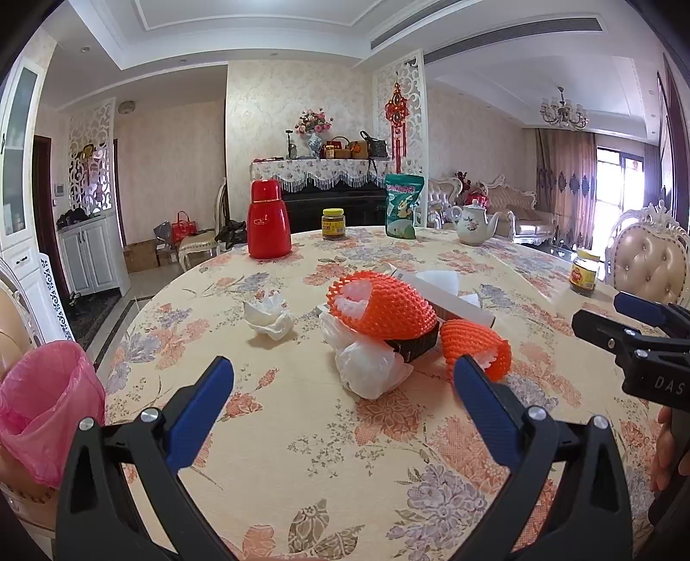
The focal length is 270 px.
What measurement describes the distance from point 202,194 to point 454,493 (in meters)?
4.250

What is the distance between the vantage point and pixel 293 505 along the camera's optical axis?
0.152 meters

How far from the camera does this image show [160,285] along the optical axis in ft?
8.607

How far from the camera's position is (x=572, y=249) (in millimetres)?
3673

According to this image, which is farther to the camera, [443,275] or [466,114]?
[466,114]

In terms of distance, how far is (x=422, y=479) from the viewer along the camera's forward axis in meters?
0.172

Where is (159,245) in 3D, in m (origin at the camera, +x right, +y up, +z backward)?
(-2.733, 0.580, -3.230)

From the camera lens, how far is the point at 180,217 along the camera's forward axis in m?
3.402

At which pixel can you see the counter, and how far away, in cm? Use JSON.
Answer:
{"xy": [302, 452], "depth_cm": 20.4}

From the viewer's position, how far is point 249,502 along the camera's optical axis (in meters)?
0.150

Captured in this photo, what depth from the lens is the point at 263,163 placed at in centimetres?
226.6

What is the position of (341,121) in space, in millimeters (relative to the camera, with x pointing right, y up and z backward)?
(-33, 1913, -2720)

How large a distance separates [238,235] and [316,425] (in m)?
2.441

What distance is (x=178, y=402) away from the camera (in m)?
0.072

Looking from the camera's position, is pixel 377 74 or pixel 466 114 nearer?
pixel 377 74

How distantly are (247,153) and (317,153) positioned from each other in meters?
0.750

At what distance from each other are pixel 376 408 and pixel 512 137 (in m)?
5.810
